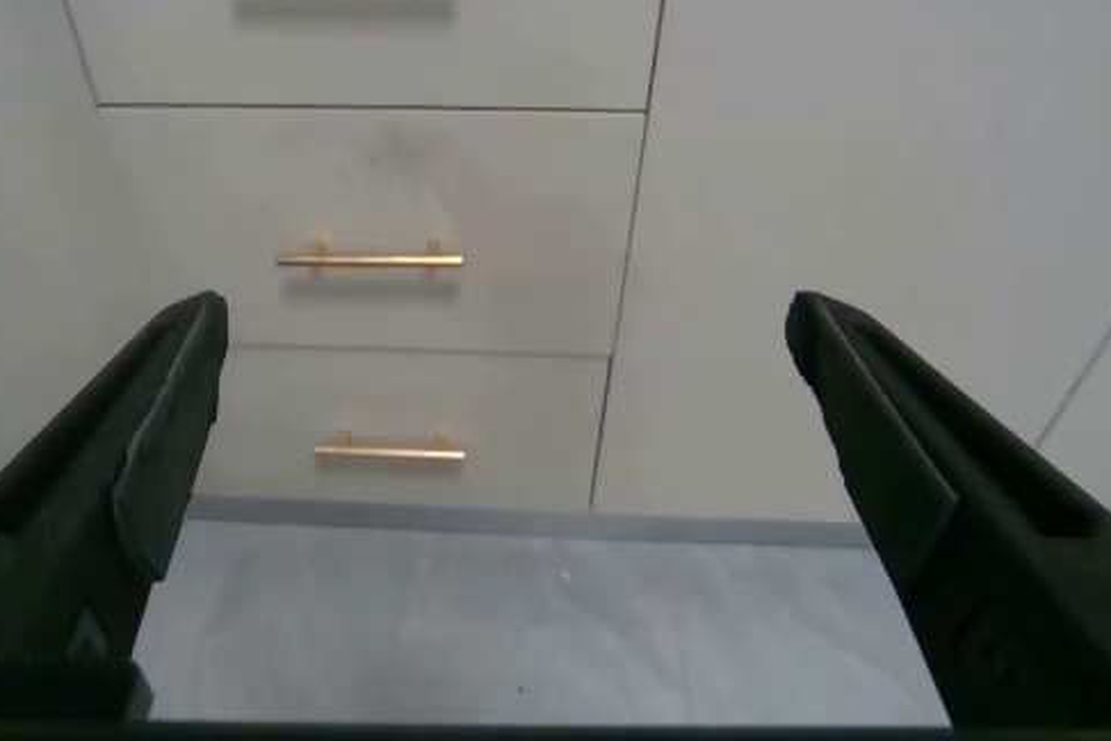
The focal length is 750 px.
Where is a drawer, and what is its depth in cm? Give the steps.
Position in the image: (509, 26)
Opposite edges: (74, 14), (658, 14)
Size in pixels = 658 − 74 = 584 px
Actual size ≈ 37.2 cm
Distance from the camera = focal length × actual size / size in pixels = 750 × 37.2 / 584 = 47.8 cm
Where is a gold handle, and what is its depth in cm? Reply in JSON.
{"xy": [341, 448], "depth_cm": 77.6}
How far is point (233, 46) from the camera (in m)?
0.487
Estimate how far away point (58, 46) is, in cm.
48.9
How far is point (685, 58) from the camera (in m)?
0.480
